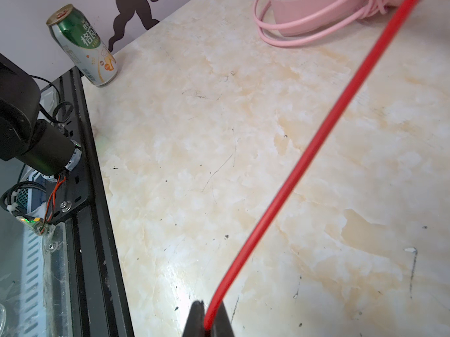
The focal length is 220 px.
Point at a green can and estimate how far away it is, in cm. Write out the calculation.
Position in the image: (84, 45)
Opposite edges: (69, 56), (98, 35)
Span in the image = sqrt((98 - 69)^2 + (56 - 35)^2) = 36 px
Physical span: about 6.3 cm
Distance from the camera = focal length * physical span / span in the image = 220 * 6.3 / 36 = 38.5 cm
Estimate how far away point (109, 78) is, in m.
0.437
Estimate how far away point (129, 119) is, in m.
0.369
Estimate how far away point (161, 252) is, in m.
0.237
